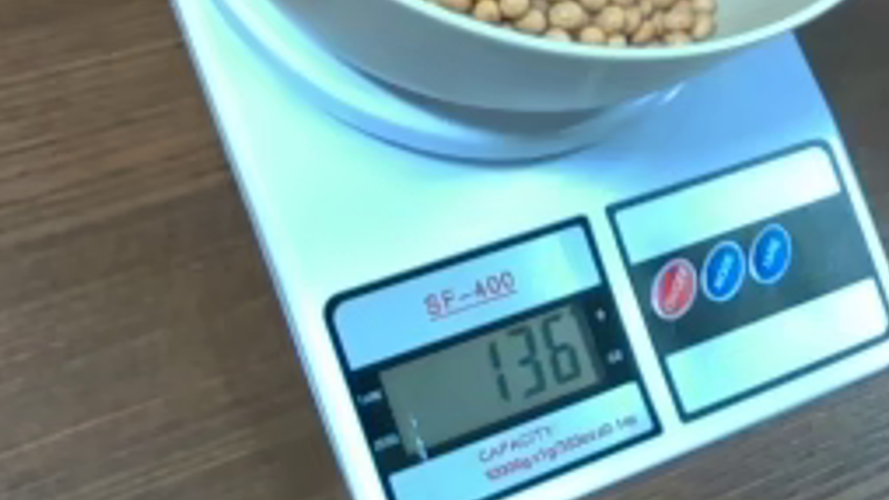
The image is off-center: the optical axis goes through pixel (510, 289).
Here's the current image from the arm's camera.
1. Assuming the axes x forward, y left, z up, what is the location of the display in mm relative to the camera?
263, -4, -16
